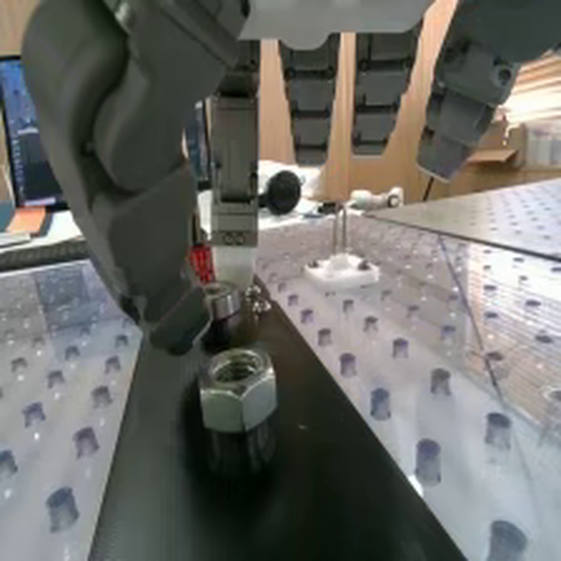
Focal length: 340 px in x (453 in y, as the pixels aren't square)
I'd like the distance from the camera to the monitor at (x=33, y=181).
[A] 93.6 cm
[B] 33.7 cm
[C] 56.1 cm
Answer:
[A] 93.6 cm
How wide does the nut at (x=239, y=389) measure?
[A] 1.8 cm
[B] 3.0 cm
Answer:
[A] 1.8 cm
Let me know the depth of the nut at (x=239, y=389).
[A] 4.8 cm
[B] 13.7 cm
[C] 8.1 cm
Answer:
[C] 8.1 cm
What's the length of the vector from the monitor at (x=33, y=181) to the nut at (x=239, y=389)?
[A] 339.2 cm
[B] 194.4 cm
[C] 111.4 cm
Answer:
[C] 111.4 cm
